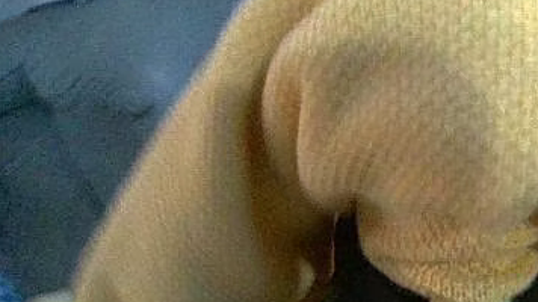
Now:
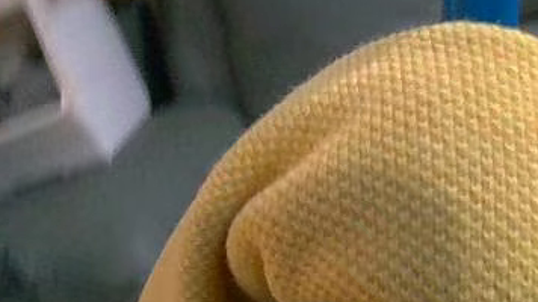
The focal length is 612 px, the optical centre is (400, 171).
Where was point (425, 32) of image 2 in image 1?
moved
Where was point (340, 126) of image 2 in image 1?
moved
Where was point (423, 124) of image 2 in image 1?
moved
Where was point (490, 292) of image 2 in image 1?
moved
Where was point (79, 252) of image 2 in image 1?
[93, 73]
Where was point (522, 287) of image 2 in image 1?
moved
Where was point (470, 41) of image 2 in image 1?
moved
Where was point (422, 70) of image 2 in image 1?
moved
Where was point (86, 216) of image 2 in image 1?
[101, 38]
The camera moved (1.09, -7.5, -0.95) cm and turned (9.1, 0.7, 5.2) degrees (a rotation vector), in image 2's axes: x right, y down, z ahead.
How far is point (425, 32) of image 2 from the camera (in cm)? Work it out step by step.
Same point in image 1: it moved, so can't triangulate
Depth: about 6.7 cm
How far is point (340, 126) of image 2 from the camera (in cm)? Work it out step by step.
Same point in image 1: it moved, so can't triangulate
Depth: about 6.2 cm
